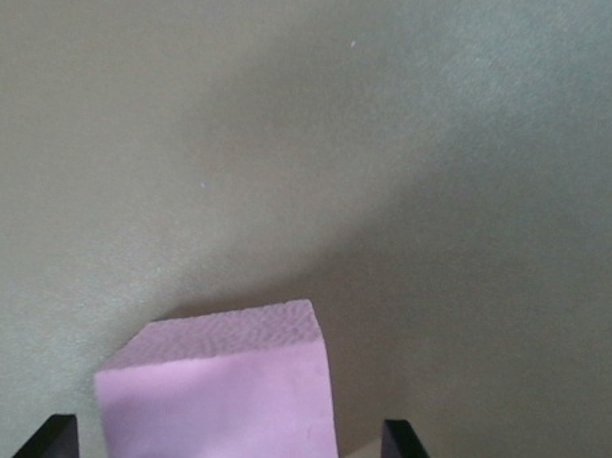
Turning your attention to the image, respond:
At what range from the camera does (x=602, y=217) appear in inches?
7.73

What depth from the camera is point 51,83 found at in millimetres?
182

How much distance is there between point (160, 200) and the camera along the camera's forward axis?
18.5 centimetres

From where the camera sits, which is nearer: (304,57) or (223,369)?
(223,369)

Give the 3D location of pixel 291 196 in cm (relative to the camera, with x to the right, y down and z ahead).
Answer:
(-0.6, -1.2, 18.9)

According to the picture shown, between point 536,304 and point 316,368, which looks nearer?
point 316,368

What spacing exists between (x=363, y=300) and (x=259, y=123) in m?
0.075

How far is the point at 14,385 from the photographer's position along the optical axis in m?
0.182

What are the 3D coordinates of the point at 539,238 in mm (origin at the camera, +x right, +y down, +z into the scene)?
(84, 4, 195)

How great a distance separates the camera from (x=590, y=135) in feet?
0.641

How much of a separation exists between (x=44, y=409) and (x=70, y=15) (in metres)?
0.146

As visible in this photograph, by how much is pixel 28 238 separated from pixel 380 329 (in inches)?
5.28

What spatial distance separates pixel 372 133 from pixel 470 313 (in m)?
0.075

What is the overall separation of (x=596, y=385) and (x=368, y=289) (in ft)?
0.303

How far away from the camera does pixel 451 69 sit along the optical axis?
0.629 ft

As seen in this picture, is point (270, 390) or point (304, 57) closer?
point (270, 390)

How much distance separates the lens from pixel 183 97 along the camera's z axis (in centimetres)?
18.5

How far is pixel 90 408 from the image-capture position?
7.27 inches

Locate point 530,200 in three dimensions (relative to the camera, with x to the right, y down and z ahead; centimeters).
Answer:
(8.1, -1.0, 19.4)

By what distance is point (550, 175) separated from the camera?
0.195 metres

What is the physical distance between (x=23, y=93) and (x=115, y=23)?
1.66 inches
